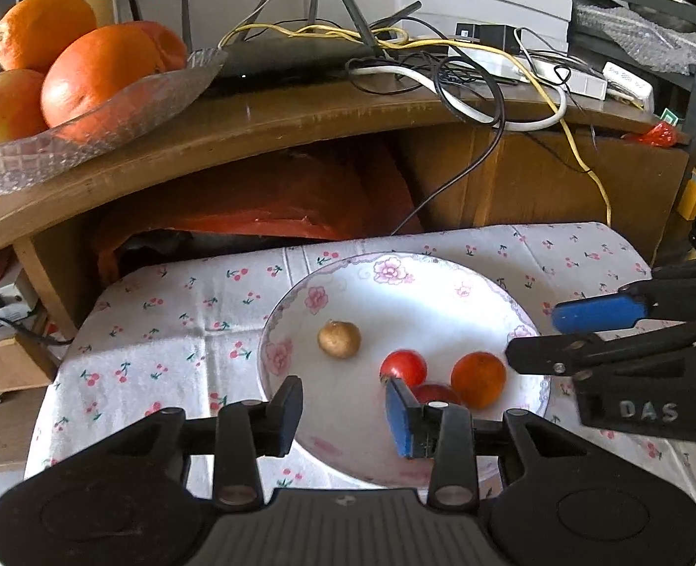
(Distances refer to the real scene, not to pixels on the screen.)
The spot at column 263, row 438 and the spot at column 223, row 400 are 14.1 cm apart.
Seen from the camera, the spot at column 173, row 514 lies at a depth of 4.8 cm.
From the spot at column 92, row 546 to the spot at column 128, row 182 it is 20.7 cm.
